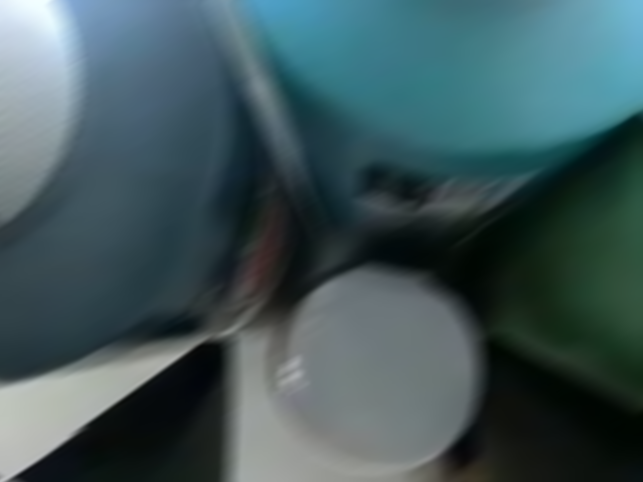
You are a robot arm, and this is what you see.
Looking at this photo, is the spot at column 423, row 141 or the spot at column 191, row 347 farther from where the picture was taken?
The spot at column 191, row 347
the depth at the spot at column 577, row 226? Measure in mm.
84 millimetres
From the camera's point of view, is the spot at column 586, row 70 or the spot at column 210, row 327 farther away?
The spot at column 210, row 327
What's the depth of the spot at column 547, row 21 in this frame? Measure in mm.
61 millimetres
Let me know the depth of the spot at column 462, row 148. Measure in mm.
66 millimetres
